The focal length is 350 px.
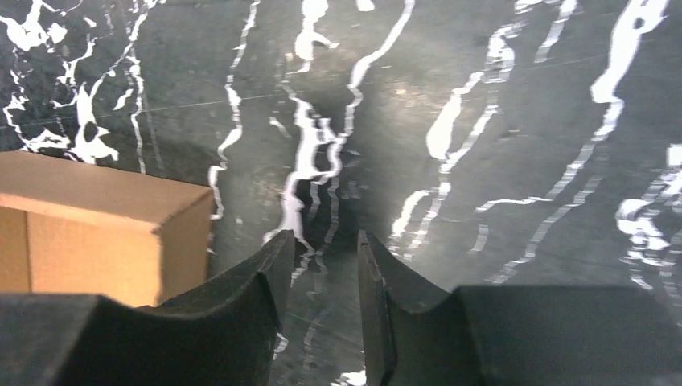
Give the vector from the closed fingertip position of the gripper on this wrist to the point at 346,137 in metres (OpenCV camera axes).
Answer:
(0.010, -0.044, 0.006)

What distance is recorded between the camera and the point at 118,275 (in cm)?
17.7

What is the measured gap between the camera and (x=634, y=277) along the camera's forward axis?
0.172 metres

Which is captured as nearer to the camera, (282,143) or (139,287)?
(282,143)

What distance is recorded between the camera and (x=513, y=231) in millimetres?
167

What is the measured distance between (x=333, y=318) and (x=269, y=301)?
83mm

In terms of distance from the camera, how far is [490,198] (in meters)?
0.162

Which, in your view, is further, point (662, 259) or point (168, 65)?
point (662, 259)

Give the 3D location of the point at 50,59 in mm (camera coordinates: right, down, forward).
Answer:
(-126, -59, 149)

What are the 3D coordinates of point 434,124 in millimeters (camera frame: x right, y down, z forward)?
(41, -32, 154)

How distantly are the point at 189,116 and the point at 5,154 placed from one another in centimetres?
8.1

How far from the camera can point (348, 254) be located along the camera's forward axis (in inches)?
6.76

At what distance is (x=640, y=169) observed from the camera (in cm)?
15.7

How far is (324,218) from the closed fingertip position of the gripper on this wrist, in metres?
0.019

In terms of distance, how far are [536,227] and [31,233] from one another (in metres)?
0.247

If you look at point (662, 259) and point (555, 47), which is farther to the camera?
point (662, 259)

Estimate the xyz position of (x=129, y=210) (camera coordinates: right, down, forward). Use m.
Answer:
(-0.075, 0.005, 0.123)

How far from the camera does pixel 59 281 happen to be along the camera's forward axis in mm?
179

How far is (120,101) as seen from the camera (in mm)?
153

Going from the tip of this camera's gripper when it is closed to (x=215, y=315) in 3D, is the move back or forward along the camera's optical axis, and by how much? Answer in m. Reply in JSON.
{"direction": "back", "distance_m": 0.088}

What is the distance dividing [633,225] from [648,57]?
0.076 m

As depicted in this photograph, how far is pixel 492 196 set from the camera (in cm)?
16.2

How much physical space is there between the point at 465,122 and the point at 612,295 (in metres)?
0.130

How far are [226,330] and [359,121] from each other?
10.9 cm

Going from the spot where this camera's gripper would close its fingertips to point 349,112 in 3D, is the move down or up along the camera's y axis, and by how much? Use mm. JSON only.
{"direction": "up", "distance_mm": 55}
